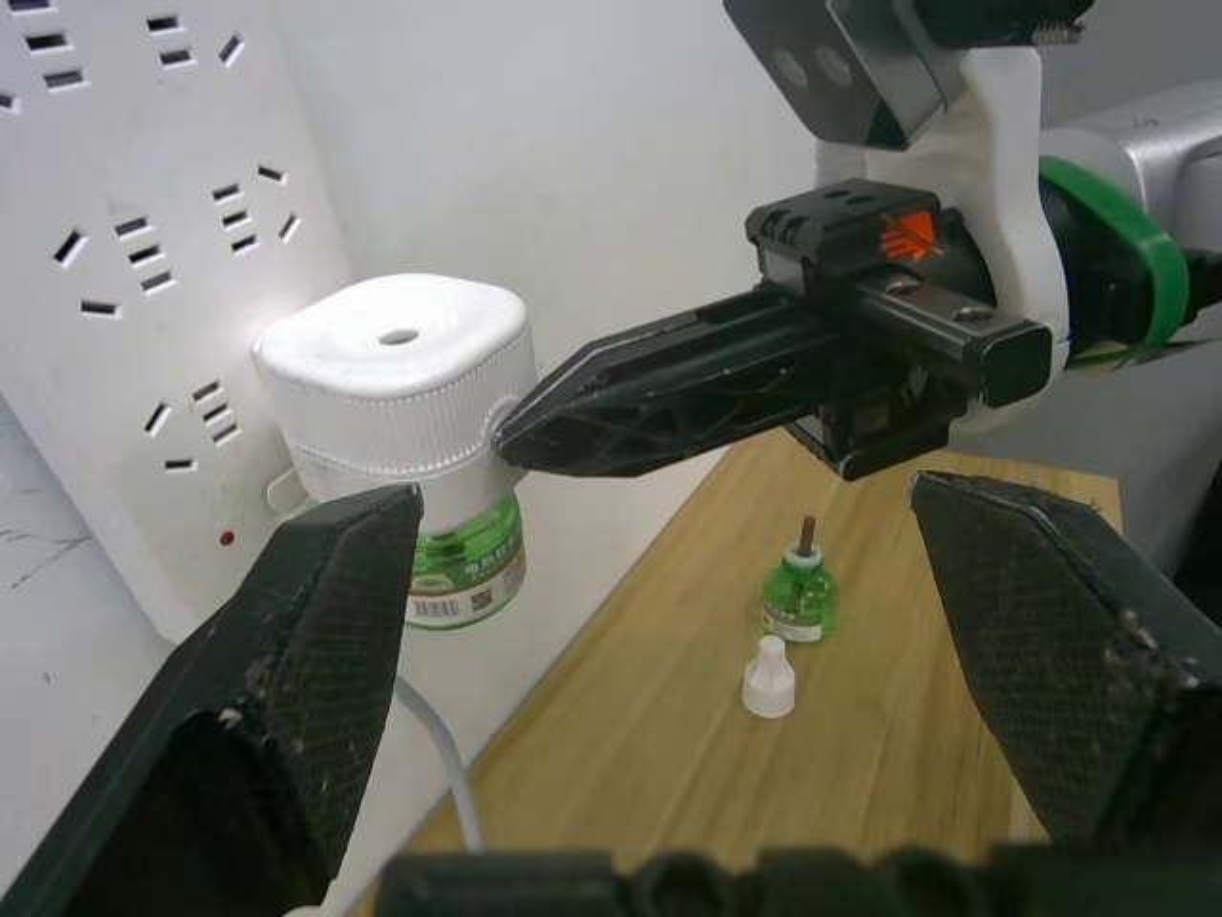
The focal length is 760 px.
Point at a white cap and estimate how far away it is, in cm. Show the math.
Location: (768, 677)
Edges: (743, 677), (793, 677)
Size in the image = 793 - 743 = 50 px
Real size ~ 2.6 cm
Distance from the camera = focal length * real size / size in the image = 760 * 2.6 / 50 = 39.5 cm
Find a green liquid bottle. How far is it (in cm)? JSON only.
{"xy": [472, 554], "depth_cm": 17.4}
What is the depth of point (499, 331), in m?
0.164
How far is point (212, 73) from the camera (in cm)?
16.7
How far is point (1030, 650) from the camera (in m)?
0.078
